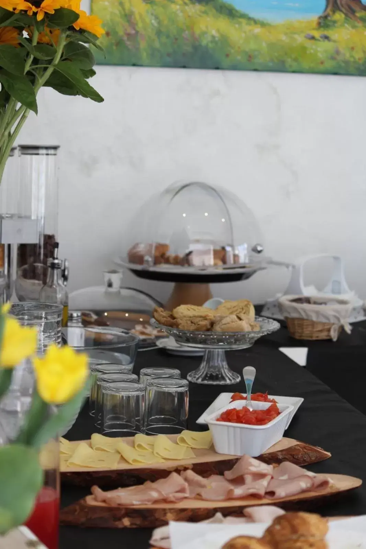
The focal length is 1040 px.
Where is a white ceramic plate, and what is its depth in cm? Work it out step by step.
Pixel: (227, 398)
Opposite edges: (199, 417), (303, 400)
Span in pixels = √((303 − 199)² + (417 − 400)²) = 105 px
Actual span ≈ 19.5 cm
Distance = focal length × actual span / span in pixels = 1040 × 19.5 / 105 = 193.1 cm
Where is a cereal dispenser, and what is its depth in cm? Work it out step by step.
Pixel: (40, 217)
Opposite edges: (32, 300), (40, 146)
Span in pixels = √((40 − 32)² + (300 − 146)²) = 154 px
Actual span ≈ 36.5 cm
Distance = focal length × actual span / span in pixels = 1040 × 36.5 / 154 = 246.5 cm
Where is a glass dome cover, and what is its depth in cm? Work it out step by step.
Pixel: (194, 230)
Opposite edges: (129, 232), (259, 229)
Span in pixels = √((259 − 129)² + (232 − 229)²) = 130 px
Actual span ≈ 35.8 cm
Distance = focal length × actual span / span in pixels = 1040 × 35.8 / 130 = 286.4 cm
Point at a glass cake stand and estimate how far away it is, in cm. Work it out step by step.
Pixel: (217, 349)
Opposite edges: (178, 343), (277, 329)
Span in pixels = √((277 − 178)² + (343 − 329)²) = 100 px
Actual span ≈ 20.3 cm
Distance = focal length × actual span / span in pixels = 1040 × 20.3 / 100 = 211.1 cm
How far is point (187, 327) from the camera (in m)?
2.100
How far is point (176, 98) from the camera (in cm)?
309.6
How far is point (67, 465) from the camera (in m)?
1.595
